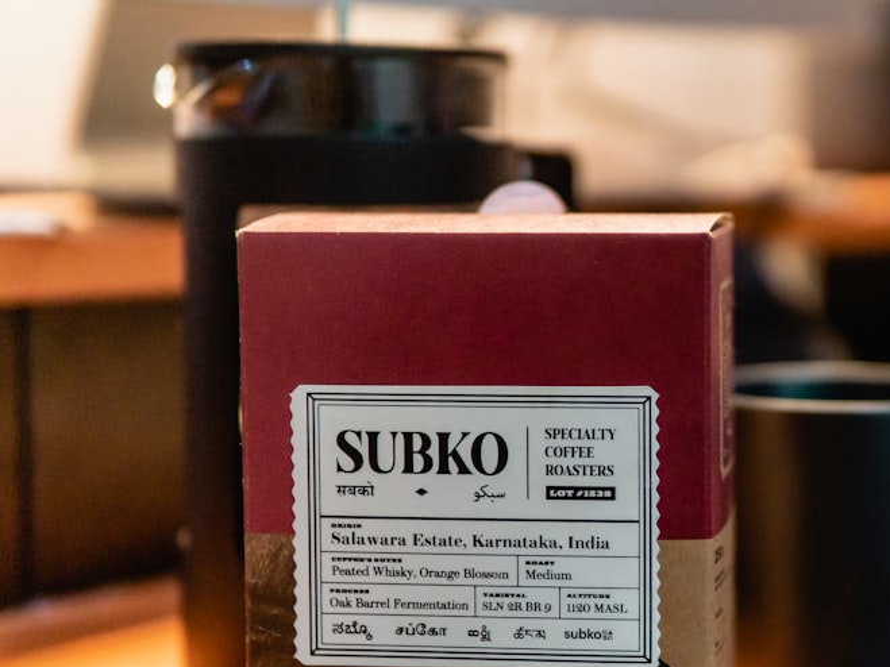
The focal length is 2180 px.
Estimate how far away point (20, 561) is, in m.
0.769
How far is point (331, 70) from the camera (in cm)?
62.5
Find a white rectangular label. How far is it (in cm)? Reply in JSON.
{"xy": [476, 525], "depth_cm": 56.4}
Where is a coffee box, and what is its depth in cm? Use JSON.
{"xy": [488, 520], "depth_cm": 56.3}
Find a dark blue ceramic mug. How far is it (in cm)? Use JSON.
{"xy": [867, 535], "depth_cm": 64.6}
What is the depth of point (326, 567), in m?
0.568
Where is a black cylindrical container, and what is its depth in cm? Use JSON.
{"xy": [292, 162], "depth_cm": 62.9}
